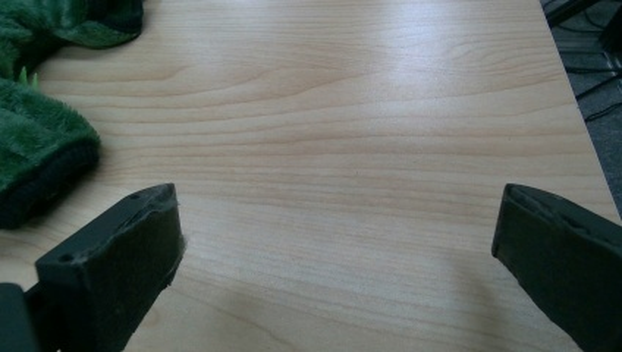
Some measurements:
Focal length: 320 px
The estimated depth of point (471,41) from the camera is 175 mm.
The estimated depth of point (550,90) from the camera is 149 mm.
The estimated depth of point (549,257) from the camera is 70 mm.
